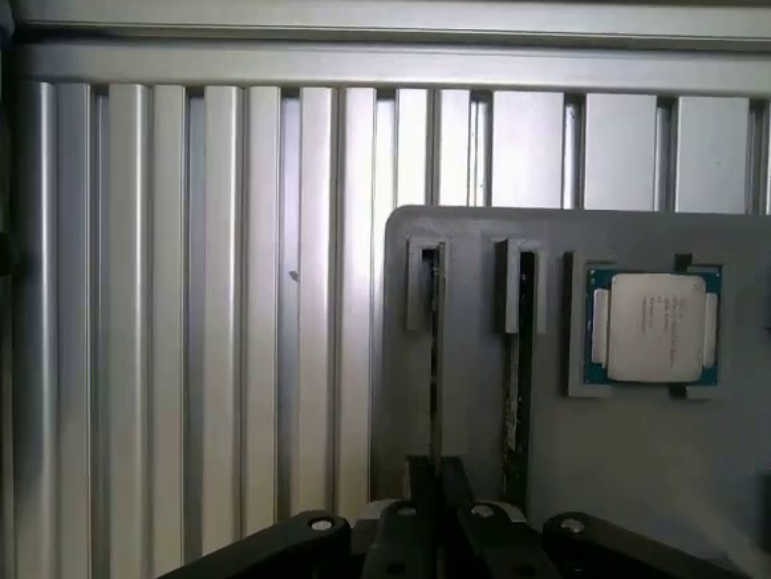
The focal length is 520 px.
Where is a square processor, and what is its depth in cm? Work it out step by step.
Pixel: (652, 322)
Endpoints: (587, 324), (717, 326)
Size in pixels = √((717 − 587)² + (326 − 324)²) = 130 px
True size ≈ 5.2 cm
Depth = focal length × true size ÷ size in pixels = 520 × 5.2 ÷ 130 = 20.8 cm
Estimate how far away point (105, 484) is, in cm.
22.3
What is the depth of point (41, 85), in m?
0.22
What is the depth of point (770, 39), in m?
0.22
